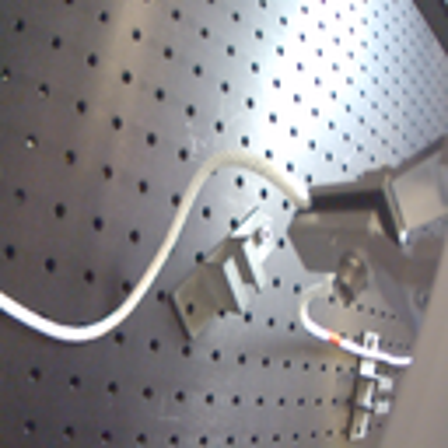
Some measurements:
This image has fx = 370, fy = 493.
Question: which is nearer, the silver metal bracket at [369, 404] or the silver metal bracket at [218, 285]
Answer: The silver metal bracket at [218, 285]

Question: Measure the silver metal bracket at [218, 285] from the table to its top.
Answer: About 3.0 cm

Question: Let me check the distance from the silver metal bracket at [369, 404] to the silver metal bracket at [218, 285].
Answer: About 22.9 cm

